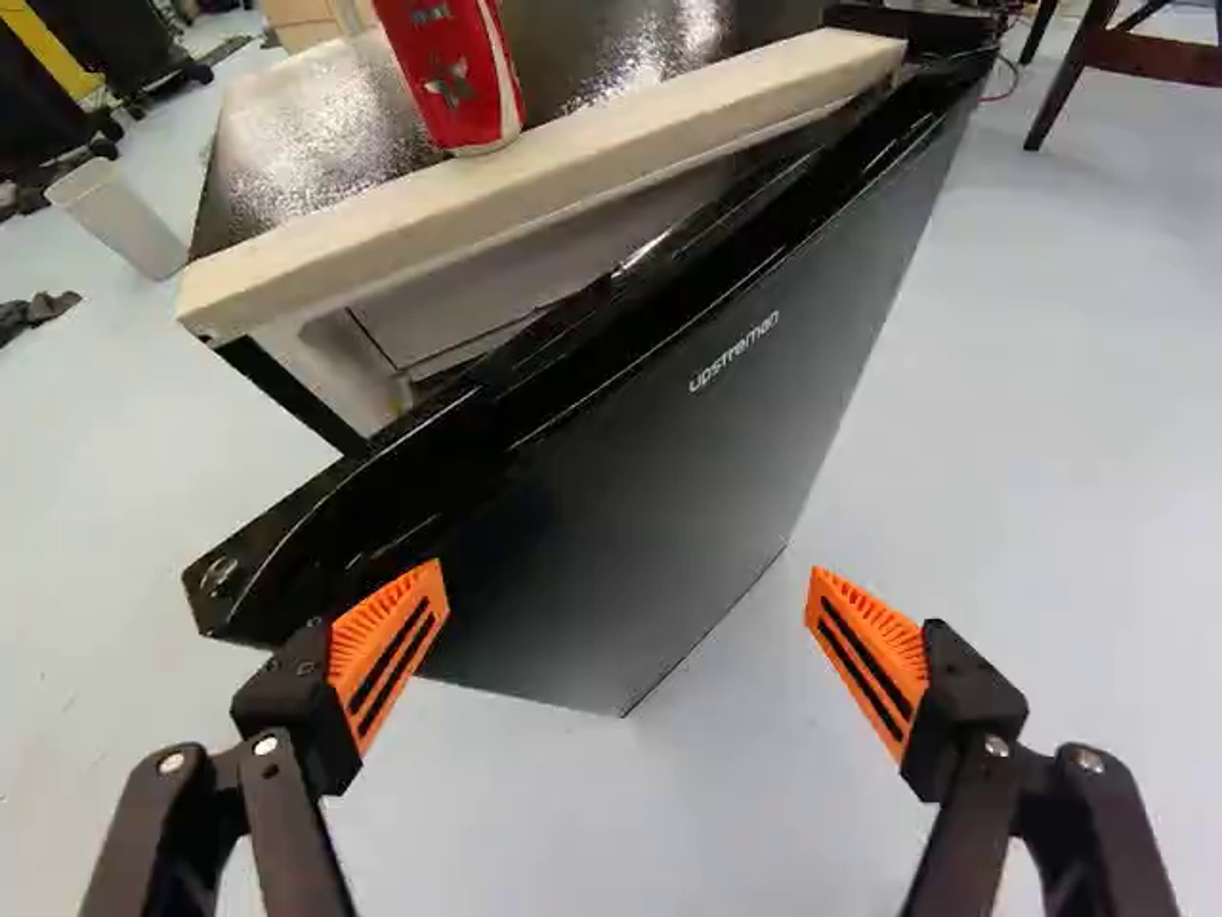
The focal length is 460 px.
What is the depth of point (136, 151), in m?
2.710
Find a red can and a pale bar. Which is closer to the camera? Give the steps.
Red can: at (455, 73), depth ≈ 22.3 cm
Pale bar: at (573, 170), depth ≈ 24.6 cm
Comparison: 22.3 < 24.6
Closer: red can
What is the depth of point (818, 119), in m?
0.277
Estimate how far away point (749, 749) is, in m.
0.765
